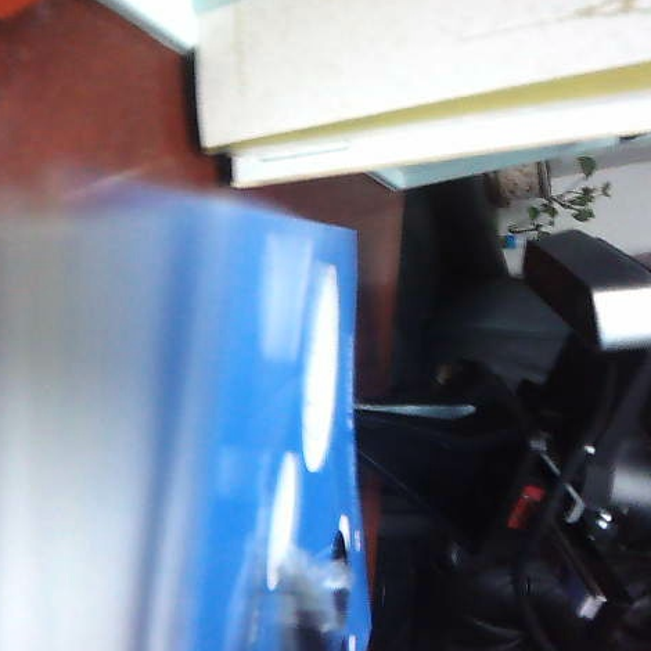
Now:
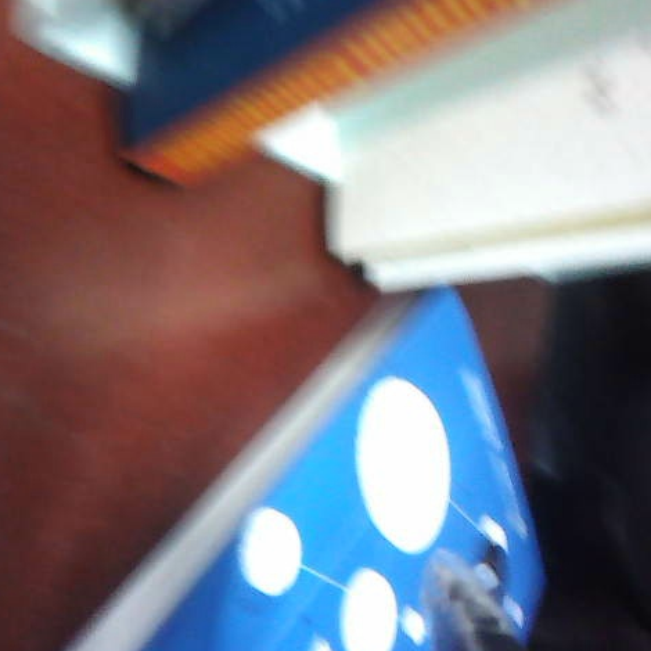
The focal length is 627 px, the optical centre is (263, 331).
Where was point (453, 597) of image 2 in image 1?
on the gripper
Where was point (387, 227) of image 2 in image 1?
[257, 102]
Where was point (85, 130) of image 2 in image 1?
out of view
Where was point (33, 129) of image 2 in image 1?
out of view
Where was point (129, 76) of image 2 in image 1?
out of view
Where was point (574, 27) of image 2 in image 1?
out of view
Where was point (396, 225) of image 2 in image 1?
[269, 98]
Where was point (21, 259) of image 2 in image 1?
out of view
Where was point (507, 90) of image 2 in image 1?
out of view
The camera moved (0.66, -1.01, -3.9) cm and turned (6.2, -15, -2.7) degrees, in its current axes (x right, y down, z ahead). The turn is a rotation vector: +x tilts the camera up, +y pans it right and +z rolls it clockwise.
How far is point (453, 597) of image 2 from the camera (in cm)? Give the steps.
In image 1: it moves with the camera, so can't triangulate
Depth by eye ≈ 9.0 cm
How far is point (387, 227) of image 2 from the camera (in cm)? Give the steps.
In image 1: (257, 102)
Lens distortion: small
Without the rotation = (257, 102) rotated by (-6.2, 15, 2.7) degrees = (431, 174)
Disparity in y = 174 − 227 = -53 px
Pixels from centre = 174 − 331 = -157 px
Depth = (focal length × move down − pixels from centre × move ahead) / disparity = (627 × (-1.01) − (-157) × (-3.9)) / (-53) = (-633.27 − 612.3) / (-53) = -1245.57 / (-53) = 23.5 cm
